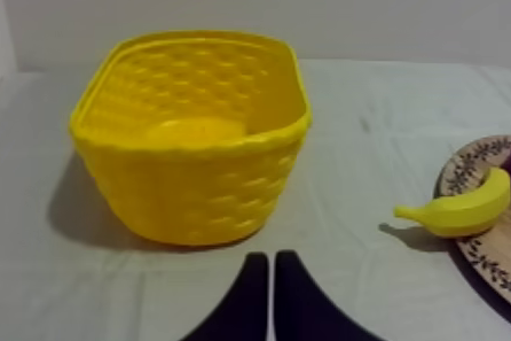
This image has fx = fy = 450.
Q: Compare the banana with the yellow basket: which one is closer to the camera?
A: In the depth comparison of the banana and the yellow basket, the closer one is the banana.
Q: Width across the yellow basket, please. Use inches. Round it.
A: The yellow basket is roughly 7 inches across.
